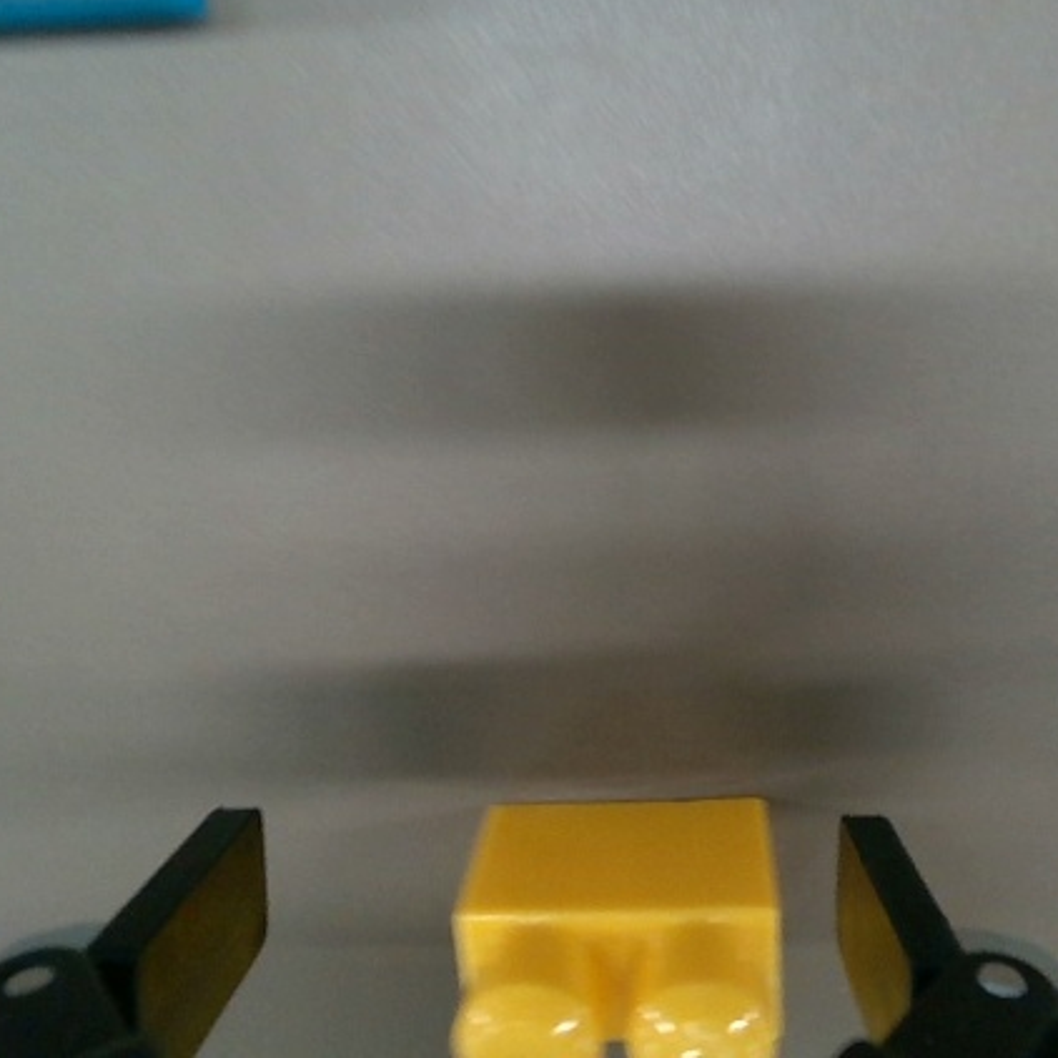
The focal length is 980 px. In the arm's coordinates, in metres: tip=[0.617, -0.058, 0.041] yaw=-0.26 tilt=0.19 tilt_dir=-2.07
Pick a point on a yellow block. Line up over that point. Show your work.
Yellow block: pixel (612, 921)
Going straight down, the gripper lands at: (580, 687)
Gap right in the picture ~ 0.009 m
Gap up in the picture ~ -0.033 m
Picture right, in the arm's axes = (cos(yaw), sin(yaw)) = (cos(-0.26), sin(-0.26)) = (0.966, -0.257)
Picture up, in the arm's axes = (-sin(yaw), cos(yaw)) = (0.257, 0.966)
Move = gap right * picture right + gap up * picture up = 0.009 * (0.966, -0.257) + (-0.033) * (0.257, 0.966) = (0.000, -0.034) m
Goal = tip + move = (0.617, -0.058) + (0.000, -0.034) = (0.617, -0.092) m
Length of the move = sqrt(0.000**2 + (-0.034)**2) = 0.034 m
Lined up already (within 0.02 m)? 0.034 >= 0.02, so no
